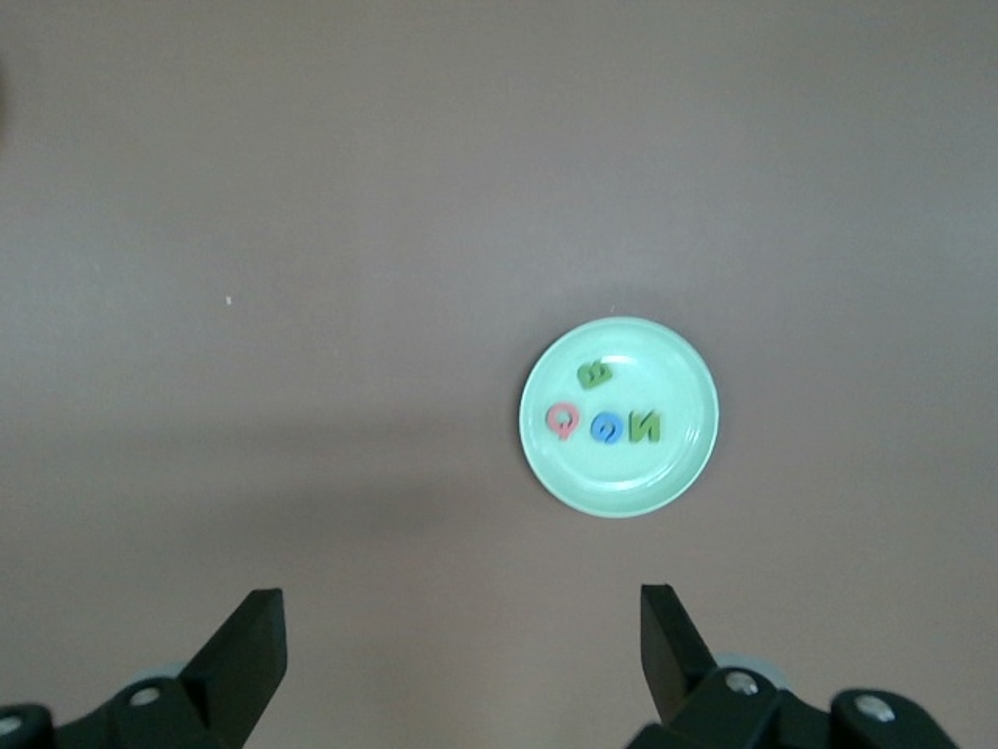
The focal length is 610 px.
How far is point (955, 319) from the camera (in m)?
0.62
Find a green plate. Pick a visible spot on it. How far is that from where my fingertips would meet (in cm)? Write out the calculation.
Where the fingertips would meet: at (462, 596), depth ≈ 16.4 cm
Green plate: at (618, 406), depth ≈ 61.2 cm
Ahead = object depth - fingertip depth = 61.2 - 16.4 = 44.8 cm
Right of the fingertips ≈ 12.8 cm
Down from the fingertips ≈ -3.0 cm
Total distance = √(ahead² + right² + down²) = √(44.8² + 12.8² + (-3.0)²) = 46.7 cm
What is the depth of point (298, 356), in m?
0.61
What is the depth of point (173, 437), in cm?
61.3
